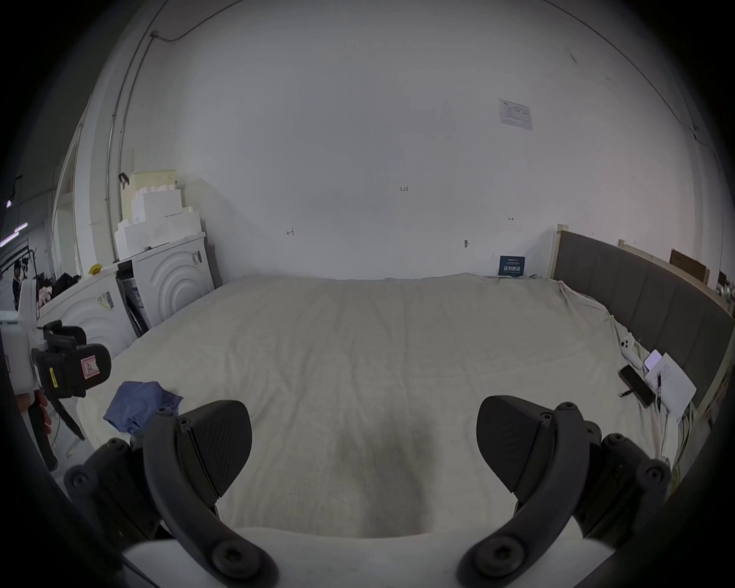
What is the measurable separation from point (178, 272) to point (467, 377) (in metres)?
1.413

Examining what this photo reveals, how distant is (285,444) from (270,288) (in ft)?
2.836

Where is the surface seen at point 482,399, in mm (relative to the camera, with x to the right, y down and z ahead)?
(241, 222, 385)

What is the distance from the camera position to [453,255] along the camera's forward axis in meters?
1.120

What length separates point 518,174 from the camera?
2.931ft

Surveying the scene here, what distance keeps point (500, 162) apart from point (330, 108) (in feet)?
3.123

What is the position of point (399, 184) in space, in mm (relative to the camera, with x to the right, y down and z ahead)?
(164, -559, 1013)

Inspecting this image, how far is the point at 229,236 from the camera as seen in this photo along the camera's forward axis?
121.9cm

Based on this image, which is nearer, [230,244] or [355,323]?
[355,323]

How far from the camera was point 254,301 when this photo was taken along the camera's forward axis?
0.888m

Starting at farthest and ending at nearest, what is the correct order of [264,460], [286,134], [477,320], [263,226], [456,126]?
[263,226] → [286,134] → [456,126] → [477,320] → [264,460]

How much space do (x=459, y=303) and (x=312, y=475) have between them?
0.734m

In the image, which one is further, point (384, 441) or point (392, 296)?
point (392, 296)

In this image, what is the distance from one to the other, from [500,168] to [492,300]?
0.738 meters

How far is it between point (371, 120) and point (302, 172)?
46.2 cm

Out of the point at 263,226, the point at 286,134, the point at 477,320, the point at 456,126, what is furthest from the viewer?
the point at 263,226

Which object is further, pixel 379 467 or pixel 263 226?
pixel 263 226

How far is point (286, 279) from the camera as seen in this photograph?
116.1cm

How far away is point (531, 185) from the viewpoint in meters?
0.899

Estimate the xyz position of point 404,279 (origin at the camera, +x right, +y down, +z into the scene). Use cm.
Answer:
(19.5, -8.2, 115.6)

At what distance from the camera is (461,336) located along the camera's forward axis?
1.959 feet

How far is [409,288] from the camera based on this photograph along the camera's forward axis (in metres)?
0.982

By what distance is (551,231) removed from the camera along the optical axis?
0.970 meters
